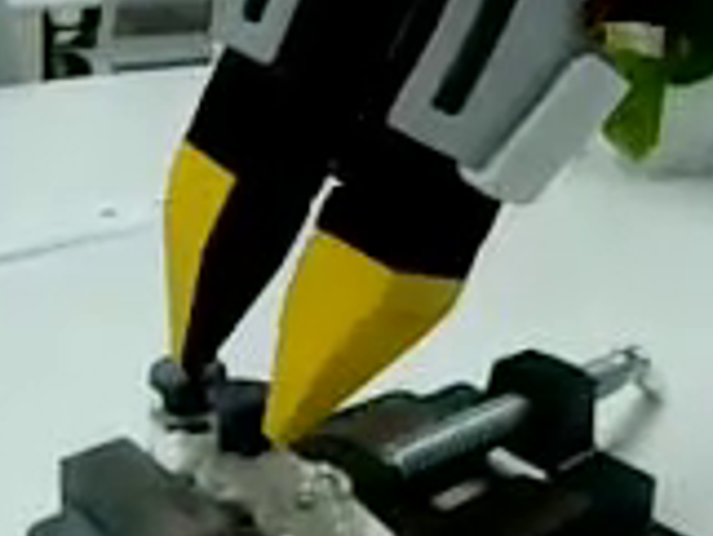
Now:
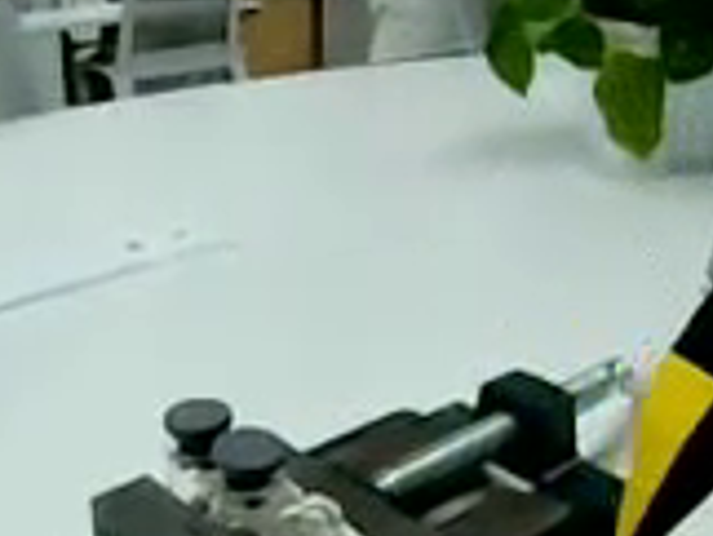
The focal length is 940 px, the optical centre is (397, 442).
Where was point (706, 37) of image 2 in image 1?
[710, 40]
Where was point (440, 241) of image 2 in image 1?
hidden
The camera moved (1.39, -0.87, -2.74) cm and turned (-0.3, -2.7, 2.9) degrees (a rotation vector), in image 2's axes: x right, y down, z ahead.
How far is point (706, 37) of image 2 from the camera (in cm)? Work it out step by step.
Match in image 1: (710, 40)
Lens distortion: too large to triangulate
Depth ≈ 69.2 cm
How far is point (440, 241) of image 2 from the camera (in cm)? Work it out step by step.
Match in image 1: hidden, so can't triangulate
Depth ≈ 60.0 cm
